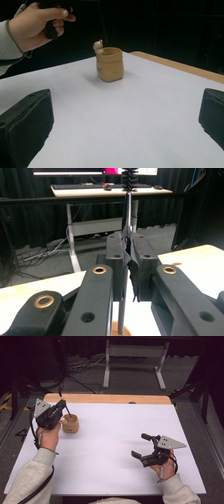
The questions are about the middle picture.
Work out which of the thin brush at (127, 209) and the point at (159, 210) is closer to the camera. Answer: The thin brush at (127, 209).
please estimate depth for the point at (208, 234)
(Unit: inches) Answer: About 53.1in.
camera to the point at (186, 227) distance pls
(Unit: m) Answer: About 1.447m.
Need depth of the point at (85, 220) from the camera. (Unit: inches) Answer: About 78.4in.
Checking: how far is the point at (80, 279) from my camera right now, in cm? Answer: About 43.2cm.
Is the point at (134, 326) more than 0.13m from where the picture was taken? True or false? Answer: True.
